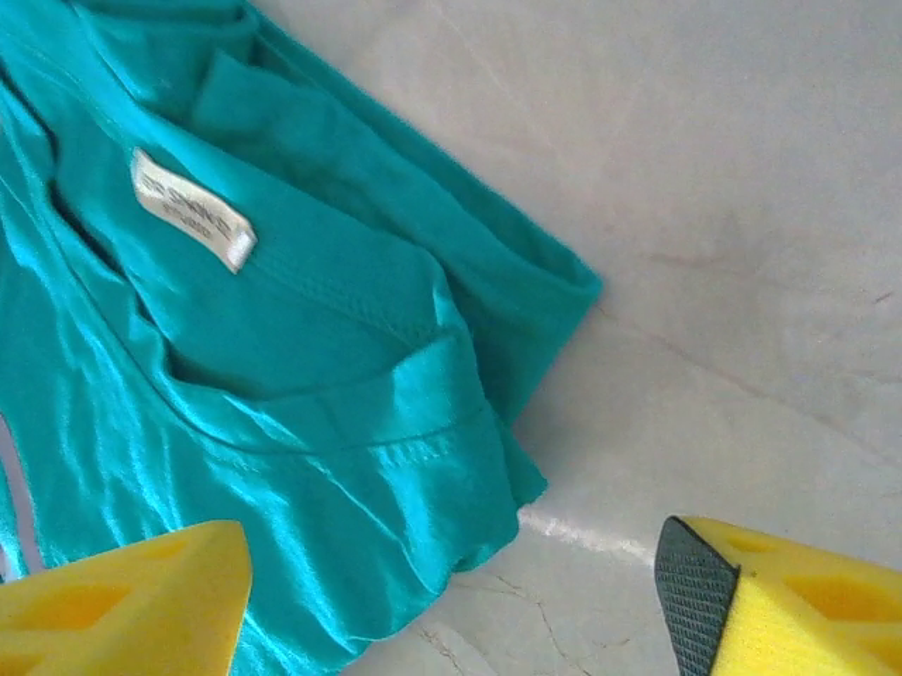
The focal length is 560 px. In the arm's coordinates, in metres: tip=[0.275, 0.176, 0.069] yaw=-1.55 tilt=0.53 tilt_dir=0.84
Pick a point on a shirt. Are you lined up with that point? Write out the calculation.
Shirt: pixel (254, 366)
Where the gripper would land: (522, 470)
Error right in the picture: about -0.070 m
Error up in the picture: about 0.023 m
Picture right, in the arm's axes = (cos(yaw), sin(yaw)) = (cos(-1.55), sin(-1.55)) = (0.021, -1.000)
Picture up, in the arm's axes = (-sin(yaw), cos(yaw)) = (1.000, 0.021)
Move = error right * picture right + error up * picture up = -0.070 * (0.021, -1.000) + 0.023 * (1.000, 0.021) = (0.022, 0.070) m
New position = tip + move = (0.275, 0.176) + (0.022, 0.070) = (0.297, 0.246) m
Length of the move = sqrt(0.022^2 + 0.070^2) = 0.073 m
Lined up (within 0.02 m)? 0.073 >= 0.02, so no
